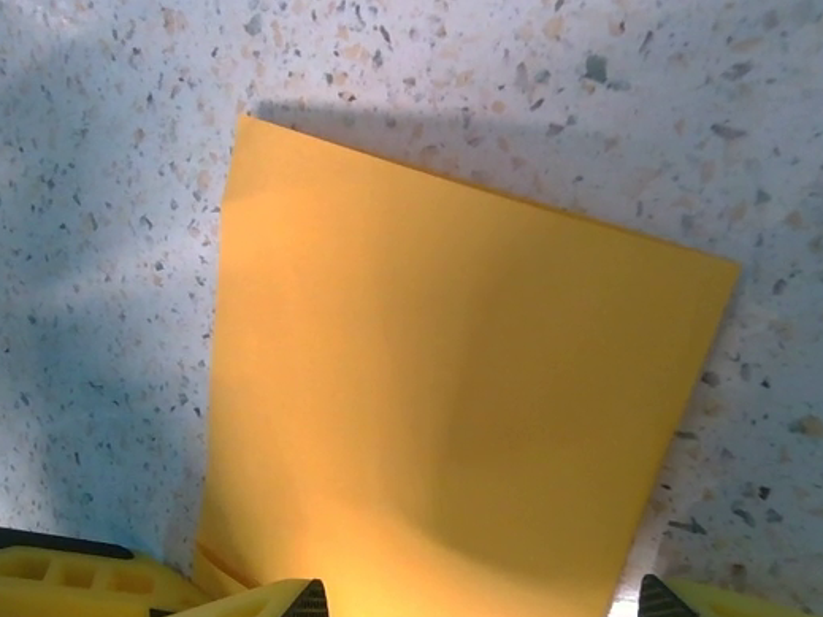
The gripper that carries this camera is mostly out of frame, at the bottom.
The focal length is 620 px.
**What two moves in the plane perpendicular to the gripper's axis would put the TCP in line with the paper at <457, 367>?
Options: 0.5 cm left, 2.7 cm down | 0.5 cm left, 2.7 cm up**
0.5 cm left, 2.7 cm up

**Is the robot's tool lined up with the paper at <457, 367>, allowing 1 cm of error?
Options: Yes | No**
No

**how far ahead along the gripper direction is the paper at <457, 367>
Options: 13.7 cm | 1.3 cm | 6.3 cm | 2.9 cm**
2.9 cm

